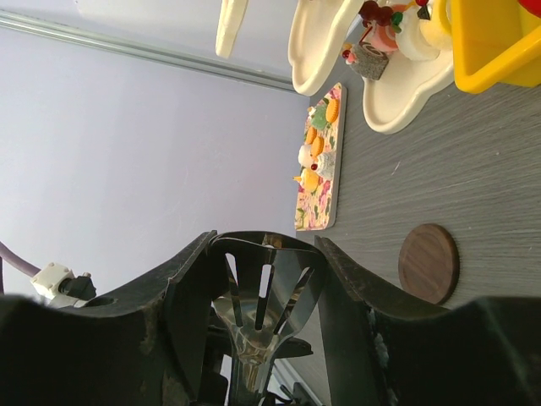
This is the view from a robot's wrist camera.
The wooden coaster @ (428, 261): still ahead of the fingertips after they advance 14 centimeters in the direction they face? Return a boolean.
False

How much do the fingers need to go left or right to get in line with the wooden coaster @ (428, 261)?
16.9 centimeters right.

